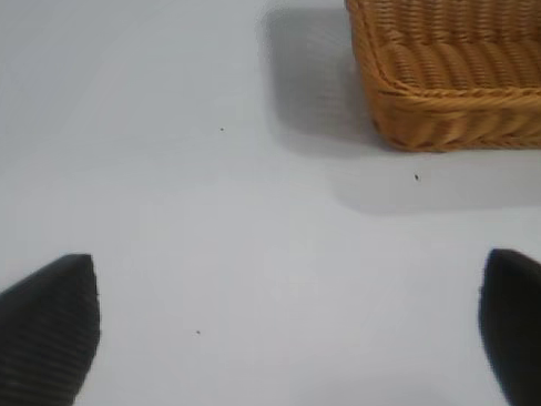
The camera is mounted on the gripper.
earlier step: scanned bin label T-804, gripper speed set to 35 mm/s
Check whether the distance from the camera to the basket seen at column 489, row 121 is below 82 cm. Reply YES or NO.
YES
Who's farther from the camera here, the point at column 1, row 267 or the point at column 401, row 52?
The farther one is the point at column 401, row 52.
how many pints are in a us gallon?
there are 8 pints in a us gallon.
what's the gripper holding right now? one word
nothing
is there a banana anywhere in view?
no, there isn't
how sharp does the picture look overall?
a bit soft and blurry
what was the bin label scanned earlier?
the bin label scanned earlier was T-804.
